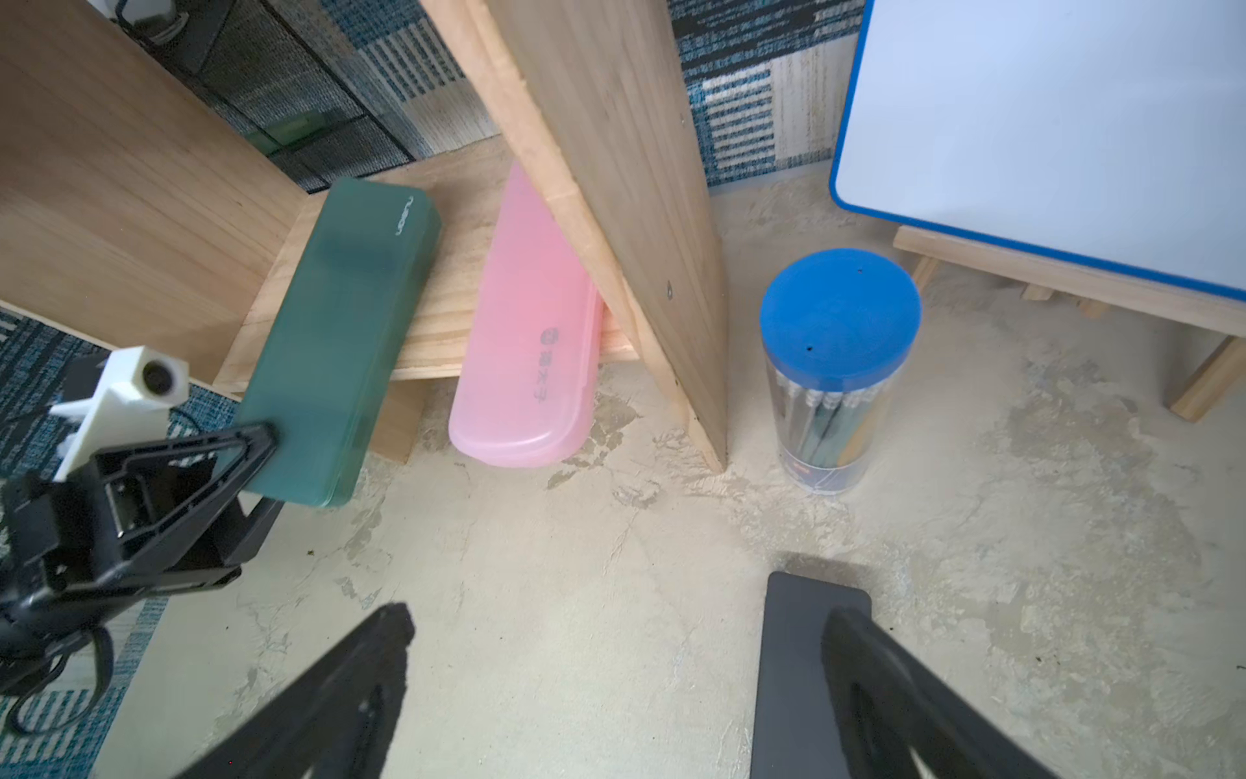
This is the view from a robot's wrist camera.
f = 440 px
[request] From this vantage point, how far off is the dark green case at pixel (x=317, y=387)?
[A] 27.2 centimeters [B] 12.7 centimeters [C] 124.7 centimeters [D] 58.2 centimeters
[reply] [A] 27.2 centimeters
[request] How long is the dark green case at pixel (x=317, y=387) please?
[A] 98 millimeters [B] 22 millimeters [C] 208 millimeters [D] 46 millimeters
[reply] [C] 208 millimeters
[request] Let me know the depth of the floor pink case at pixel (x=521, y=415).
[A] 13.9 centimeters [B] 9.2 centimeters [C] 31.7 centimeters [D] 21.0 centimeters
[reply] [D] 21.0 centimeters
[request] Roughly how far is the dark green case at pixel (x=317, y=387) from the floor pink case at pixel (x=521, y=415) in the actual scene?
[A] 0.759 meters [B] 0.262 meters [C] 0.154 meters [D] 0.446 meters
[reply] [C] 0.154 meters
